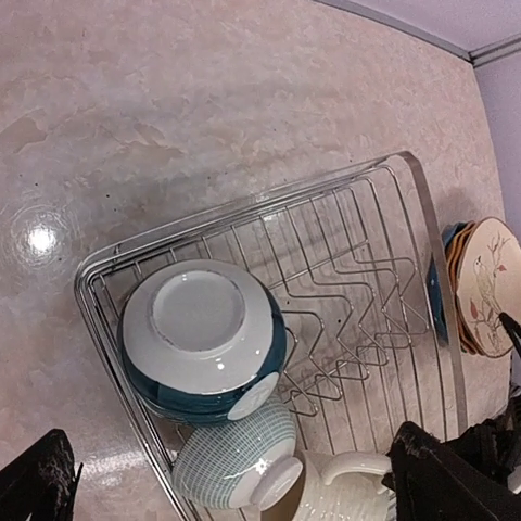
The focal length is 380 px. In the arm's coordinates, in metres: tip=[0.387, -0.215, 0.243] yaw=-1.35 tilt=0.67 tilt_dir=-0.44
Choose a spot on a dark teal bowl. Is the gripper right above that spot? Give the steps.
Dark teal bowl: pixel (183, 407)
Spot straight below the gripper: (133, 363)
Offset right in the picture ≈ 0.025 m
Offset up in the picture ≈ -0.026 m
Picture right, in the arm's axes = (cos(yaw), sin(yaw)) = (cos(-1.35), sin(-1.35)) = (0.219, -0.976)
Picture up, in the arm's axes = (-sin(yaw), cos(yaw)) = (0.976, 0.219)
Move = offset right · picture right + offset up · picture up = 0.025 · (0.219, -0.976) + (-0.026) · (0.976, 0.219) = (-0.020, -0.030) m
New position = tip + move = (0.387, -0.215) + (-0.020, -0.030) = (0.367, -0.245) m
Length of the move = √((-0.020)² + (-0.030)²) = 0.036 m
Lined up (within 0.02 m)? 0.036 ≥ 0.02, so no
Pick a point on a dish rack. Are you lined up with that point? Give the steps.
Dish rack: pixel (340, 243)
Spot straight below the gripper: (133, 363)
Offset right in the picture ≈ 0.246 m
Offset up in the picture ≈ 0.084 m
Picture right, in the arm's axes = (cos(yaw), sin(yaw)) = (cos(-1.35), sin(-1.35)) = (0.219, -0.976)
Picture up, in the arm's axes = (-sin(yaw), cos(yaw)) = (0.976, 0.219)
Move = offset right · picture right + offset up · picture up = 0.246 · (0.219, -0.976) + 0.084 · (0.976, 0.219) = (0.136, -0.222) m
New position = tip + move = (0.387, -0.215) + (0.136, -0.222) = (0.523, -0.437) m
Length of the move = √(0.136² + (-0.222)²) = 0.260 m
Lined up (within 0.02 m)? 0.260 ≥ 0.02, so no
